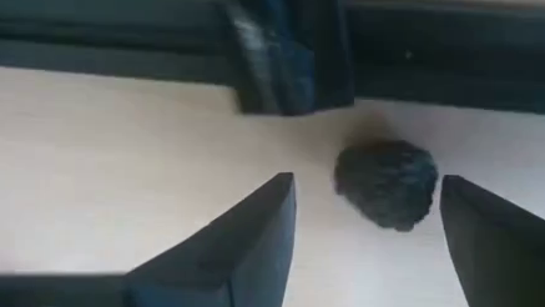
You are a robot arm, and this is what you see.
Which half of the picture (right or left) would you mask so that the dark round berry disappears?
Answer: Right
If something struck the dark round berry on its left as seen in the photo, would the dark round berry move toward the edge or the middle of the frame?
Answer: The edge
